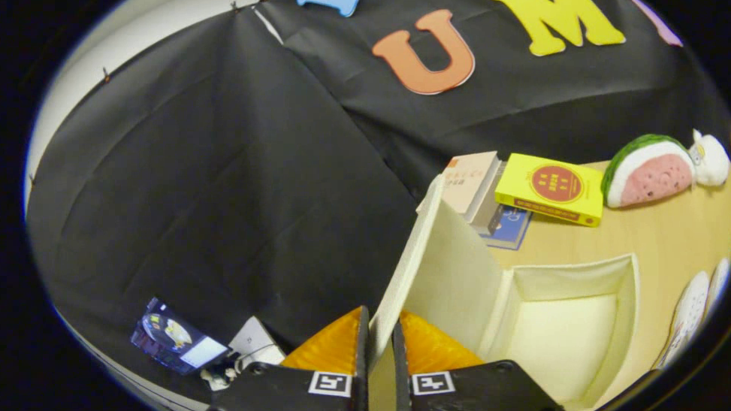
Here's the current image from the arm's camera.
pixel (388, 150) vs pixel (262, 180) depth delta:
22.1 cm
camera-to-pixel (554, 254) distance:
39.5 cm
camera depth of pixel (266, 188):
80.3 cm
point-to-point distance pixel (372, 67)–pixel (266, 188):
65.0 cm
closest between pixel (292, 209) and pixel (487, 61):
pixel (487, 61)
